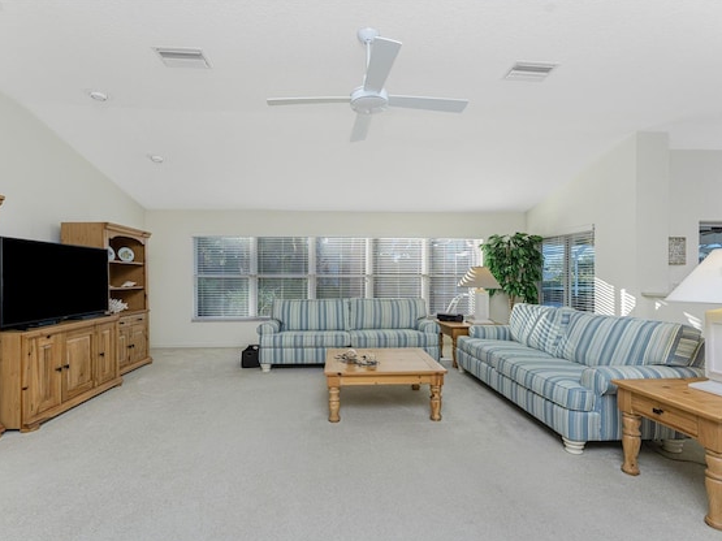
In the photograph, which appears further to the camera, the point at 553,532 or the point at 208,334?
the point at 208,334

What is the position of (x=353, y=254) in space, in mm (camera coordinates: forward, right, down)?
(6843, -146, -280)

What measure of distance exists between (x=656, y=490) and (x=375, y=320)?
3.76 metres

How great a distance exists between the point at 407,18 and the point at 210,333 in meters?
5.51

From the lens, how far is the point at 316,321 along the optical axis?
5622mm

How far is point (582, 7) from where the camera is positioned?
8.15 ft

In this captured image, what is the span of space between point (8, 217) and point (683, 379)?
19.1 ft

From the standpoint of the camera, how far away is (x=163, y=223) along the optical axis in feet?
21.2

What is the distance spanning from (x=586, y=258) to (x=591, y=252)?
16cm

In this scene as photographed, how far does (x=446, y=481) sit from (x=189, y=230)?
5668mm

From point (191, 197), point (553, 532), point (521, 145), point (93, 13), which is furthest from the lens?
point (191, 197)

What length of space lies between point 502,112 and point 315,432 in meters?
3.46

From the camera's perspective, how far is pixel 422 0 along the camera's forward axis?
2.43 m

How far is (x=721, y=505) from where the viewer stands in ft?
6.47

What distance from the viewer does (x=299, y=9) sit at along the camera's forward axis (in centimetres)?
248

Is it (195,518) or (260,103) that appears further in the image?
(260,103)

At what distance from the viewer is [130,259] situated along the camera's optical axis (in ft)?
17.2

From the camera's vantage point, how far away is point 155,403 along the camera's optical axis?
3.72 metres

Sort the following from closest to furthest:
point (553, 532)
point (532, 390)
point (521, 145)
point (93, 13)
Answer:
point (553, 532) < point (93, 13) < point (532, 390) < point (521, 145)

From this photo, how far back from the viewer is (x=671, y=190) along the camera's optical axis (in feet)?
16.2

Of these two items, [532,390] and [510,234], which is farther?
[510,234]

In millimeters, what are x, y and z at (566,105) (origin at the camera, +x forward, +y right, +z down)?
(3779, 1921, -1543)

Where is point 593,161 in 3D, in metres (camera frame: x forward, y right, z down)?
(5.10, 2.93, -1.37)
